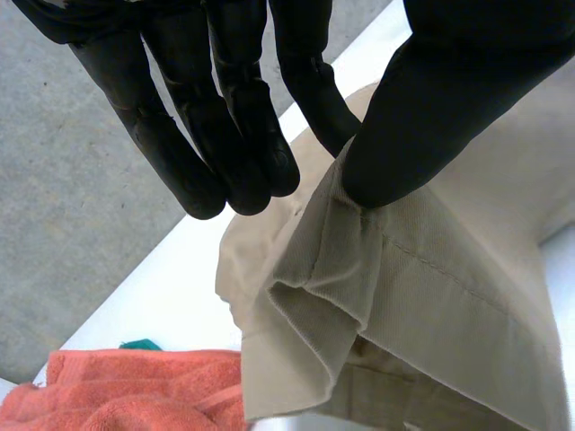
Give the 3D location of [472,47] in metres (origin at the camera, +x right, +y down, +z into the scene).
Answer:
(0.033, -0.031, 0.063)

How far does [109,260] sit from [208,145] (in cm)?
63.3

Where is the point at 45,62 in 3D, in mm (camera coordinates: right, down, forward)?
(-378, -244, 544)

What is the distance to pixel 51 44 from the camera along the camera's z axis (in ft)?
1.78

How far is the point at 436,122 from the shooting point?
0.07 meters

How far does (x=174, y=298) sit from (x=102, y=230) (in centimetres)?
24.5

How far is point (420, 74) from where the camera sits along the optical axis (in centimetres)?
7.0

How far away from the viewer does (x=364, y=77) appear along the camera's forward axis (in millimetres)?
618

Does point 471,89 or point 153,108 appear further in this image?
point 153,108

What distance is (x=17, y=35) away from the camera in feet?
1.71

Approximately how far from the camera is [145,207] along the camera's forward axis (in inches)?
26.46

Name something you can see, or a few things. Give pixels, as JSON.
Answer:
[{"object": "garment", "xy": [431, 305]}]

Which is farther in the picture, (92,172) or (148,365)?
(92,172)

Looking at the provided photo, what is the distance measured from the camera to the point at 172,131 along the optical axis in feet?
0.39

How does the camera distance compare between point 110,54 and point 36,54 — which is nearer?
point 110,54

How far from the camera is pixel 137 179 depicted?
0.65m

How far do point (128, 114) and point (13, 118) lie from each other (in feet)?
1.90

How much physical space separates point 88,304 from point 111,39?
69.0cm
